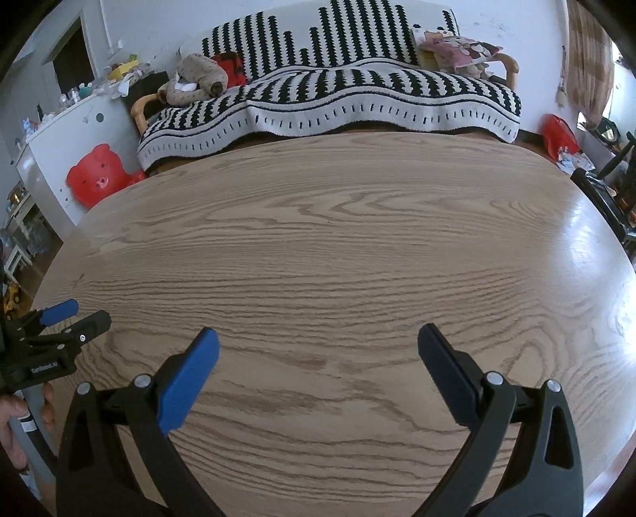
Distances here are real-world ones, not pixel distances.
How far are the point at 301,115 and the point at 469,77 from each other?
74.2 cm

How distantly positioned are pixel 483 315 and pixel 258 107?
0.866 m

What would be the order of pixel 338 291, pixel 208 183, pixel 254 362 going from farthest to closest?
pixel 208 183 > pixel 338 291 > pixel 254 362

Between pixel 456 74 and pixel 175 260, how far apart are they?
3.829 ft

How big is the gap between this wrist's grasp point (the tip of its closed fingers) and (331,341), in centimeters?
4.1

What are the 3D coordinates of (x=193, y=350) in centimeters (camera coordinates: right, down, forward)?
(-5.1, 3.6, 8.5)

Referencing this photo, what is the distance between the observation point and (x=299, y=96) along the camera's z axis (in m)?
0.693

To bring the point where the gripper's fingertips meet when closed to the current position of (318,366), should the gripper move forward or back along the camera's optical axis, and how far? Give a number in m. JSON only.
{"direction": "forward", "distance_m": 0.025}

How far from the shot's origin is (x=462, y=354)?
3.09 inches

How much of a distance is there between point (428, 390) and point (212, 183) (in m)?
0.375

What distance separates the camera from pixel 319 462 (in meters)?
0.111

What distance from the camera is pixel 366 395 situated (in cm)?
13.7

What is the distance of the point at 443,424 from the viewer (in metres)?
0.114

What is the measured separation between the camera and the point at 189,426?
13.0cm

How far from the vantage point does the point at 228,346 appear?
0.562 feet

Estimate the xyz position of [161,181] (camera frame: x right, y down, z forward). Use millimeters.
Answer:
(-320, -162, 401)

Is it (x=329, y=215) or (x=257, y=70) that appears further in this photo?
(x=257, y=70)

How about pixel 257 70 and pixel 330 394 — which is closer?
pixel 330 394

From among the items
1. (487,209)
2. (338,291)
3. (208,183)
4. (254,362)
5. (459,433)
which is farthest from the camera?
(208,183)

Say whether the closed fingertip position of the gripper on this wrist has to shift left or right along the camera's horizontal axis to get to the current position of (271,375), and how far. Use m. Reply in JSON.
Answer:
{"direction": "left", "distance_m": 0.035}

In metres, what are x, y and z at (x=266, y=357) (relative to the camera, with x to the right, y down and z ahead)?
(-0.038, 0.069, 0.163)

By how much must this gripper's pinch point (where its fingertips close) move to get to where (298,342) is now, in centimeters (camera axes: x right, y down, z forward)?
(-1.6, 2.1, 3.8)

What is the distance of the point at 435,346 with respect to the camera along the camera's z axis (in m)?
0.090

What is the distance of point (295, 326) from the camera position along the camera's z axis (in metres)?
0.176

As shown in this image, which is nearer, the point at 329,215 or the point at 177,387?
the point at 177,387

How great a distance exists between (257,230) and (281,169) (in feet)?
0.413

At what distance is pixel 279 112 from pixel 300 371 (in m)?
0.821
